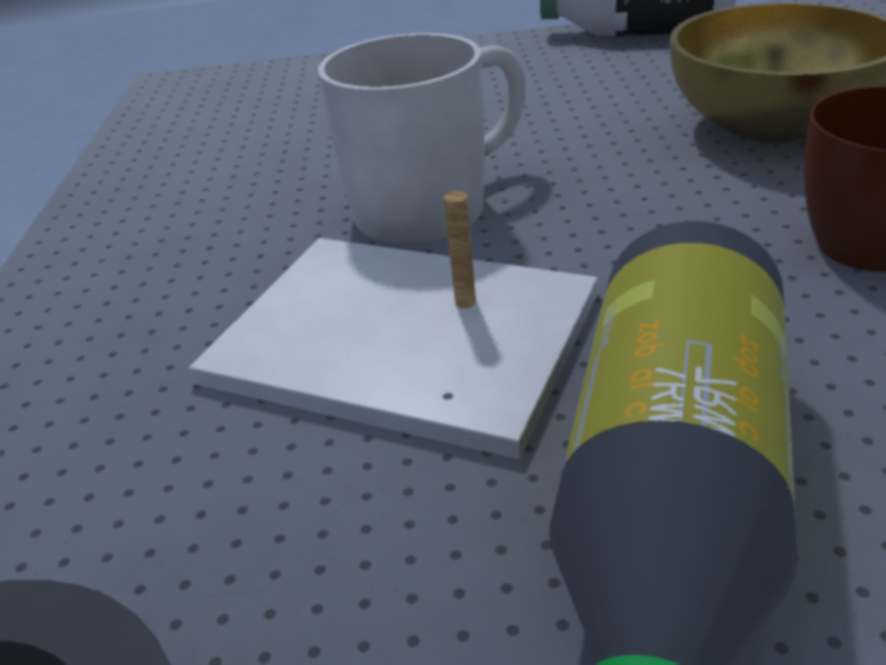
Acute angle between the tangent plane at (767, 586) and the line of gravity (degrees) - 18°
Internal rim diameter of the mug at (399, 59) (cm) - 7 cm
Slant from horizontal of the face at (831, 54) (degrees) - 61°
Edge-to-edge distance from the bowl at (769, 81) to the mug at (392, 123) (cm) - 9 cm
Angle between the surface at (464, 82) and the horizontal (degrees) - 90°
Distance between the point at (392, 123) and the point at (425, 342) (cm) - 11 cm
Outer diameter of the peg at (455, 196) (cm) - 1 cm
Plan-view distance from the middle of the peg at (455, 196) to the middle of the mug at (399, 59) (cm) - 11 cm
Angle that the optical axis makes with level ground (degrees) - 36°
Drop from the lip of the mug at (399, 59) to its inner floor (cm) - 8 cm
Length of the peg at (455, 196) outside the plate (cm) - 5 cm
